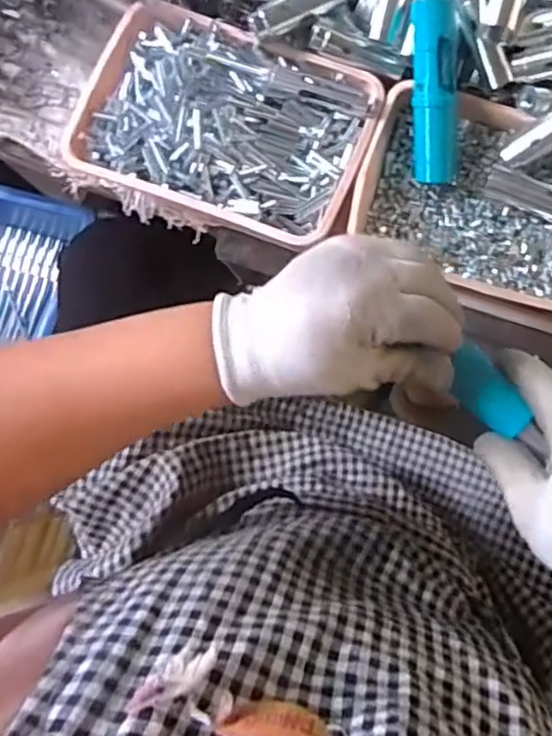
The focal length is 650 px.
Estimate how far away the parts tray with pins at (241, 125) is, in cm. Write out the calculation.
Endpoints: (87, 79), (358, 174)
Physical span ≈ 20.7 cm
Span in the image = √((358 - 87)² + (174 - 79)²) = 287 px
Distance from the camera = focal length · physical span / span in the image = 650 · 20.7 / 287 = 46.9 cm
